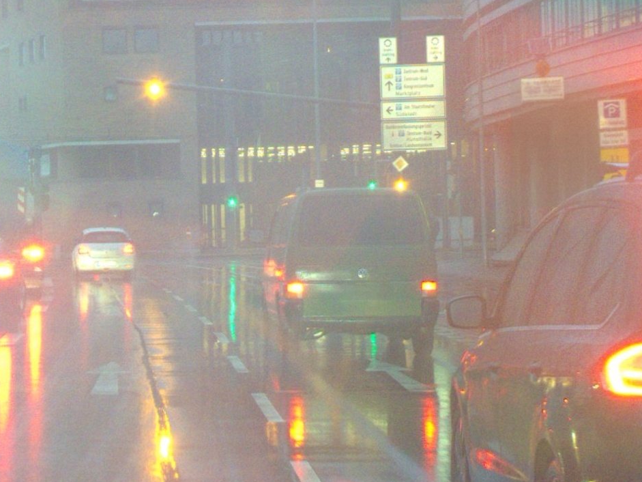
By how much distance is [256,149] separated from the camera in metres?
79.8

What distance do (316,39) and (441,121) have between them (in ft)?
16.6

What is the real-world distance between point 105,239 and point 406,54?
17720mm

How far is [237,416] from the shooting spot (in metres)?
79.4

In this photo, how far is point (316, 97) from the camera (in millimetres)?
79546

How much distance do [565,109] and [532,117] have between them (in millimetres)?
789

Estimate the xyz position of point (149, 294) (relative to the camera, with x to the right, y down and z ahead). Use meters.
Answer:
(-4.84, 1.50, 65.69)

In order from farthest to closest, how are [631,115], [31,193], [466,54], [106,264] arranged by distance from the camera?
[466,54] > [106,264] > [31,193] > [631,115]

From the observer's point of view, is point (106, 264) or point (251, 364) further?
point (251, 364)

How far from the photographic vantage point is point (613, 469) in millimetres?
7606

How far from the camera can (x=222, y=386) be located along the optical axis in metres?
79.4

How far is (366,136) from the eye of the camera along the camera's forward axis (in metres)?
79.7

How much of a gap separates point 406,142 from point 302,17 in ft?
18.0

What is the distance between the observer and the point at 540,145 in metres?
47.2

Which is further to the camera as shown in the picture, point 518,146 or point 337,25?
point 337,25

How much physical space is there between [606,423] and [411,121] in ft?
237

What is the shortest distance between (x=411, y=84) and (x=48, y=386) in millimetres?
29875

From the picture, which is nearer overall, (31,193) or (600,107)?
(600,107)

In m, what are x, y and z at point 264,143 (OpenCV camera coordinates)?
(-1.93, -3.28, 79.62)

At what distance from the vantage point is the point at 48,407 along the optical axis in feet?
172

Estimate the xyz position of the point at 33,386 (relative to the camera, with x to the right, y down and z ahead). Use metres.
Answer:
(-6.47, 3.26, 52.39)

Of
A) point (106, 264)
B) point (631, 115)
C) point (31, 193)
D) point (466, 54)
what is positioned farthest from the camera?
point (466, 54)

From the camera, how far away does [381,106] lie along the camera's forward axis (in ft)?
261
